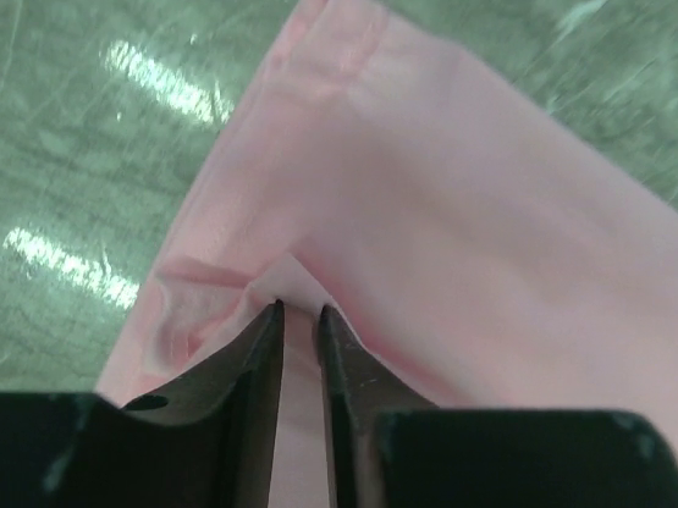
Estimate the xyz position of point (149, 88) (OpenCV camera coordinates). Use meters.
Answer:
(-0.059, -0.052, 0.147)

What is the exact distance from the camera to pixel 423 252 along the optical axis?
17.2 cm

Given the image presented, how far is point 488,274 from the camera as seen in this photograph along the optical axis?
0.178 m

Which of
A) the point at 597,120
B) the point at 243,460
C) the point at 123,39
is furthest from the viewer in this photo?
the point at 597,120

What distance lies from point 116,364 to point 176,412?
0.110 meters

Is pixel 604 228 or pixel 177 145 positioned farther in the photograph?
pixel 604 228

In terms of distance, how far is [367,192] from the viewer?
16.4 cm

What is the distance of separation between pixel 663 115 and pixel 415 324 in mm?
120

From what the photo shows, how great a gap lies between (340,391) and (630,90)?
0.536 feet

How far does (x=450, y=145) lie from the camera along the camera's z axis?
0.542ft

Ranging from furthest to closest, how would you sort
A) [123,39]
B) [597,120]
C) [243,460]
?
[597,120], [123,39], [243,460]

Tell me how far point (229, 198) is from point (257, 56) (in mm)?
46

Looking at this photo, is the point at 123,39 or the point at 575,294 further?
the point at 575,294

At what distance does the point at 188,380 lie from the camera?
0.281 feet

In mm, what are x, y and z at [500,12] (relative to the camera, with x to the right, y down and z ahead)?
(54, -81, 162)

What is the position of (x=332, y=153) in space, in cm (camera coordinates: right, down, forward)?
(-0.2, -3.3, 16.0)

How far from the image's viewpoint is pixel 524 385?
0.190 metres

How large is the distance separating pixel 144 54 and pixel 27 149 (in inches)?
1.86

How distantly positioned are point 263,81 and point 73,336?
107 mm

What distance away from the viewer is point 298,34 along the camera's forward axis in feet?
0.497

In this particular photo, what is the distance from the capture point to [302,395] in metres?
0.175

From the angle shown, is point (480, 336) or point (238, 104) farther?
point (480, 336)

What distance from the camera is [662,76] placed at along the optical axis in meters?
0.177
